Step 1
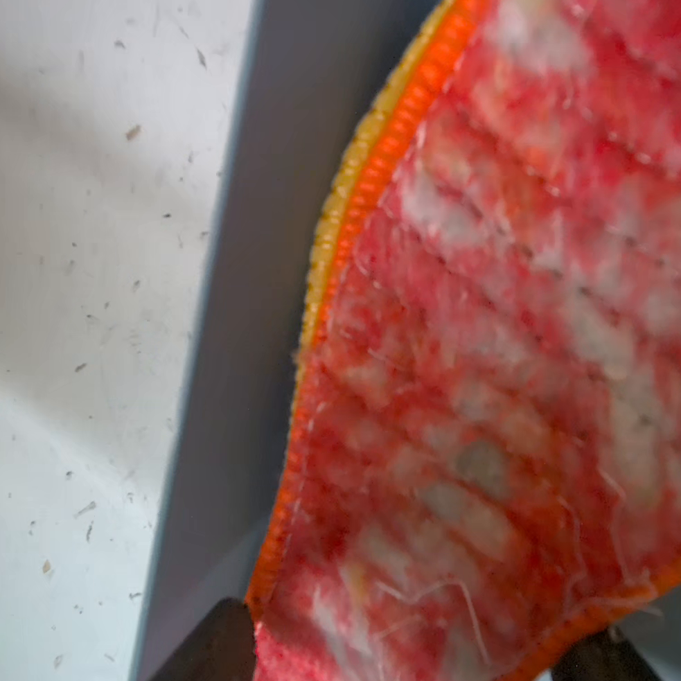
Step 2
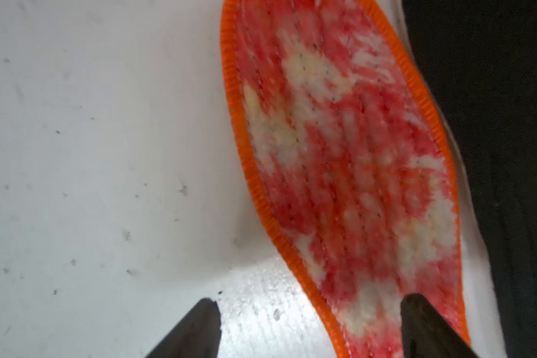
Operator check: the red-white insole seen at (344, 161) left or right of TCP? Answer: right
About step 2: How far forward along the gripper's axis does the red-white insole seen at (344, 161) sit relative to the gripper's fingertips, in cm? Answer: 2.9 centimeters
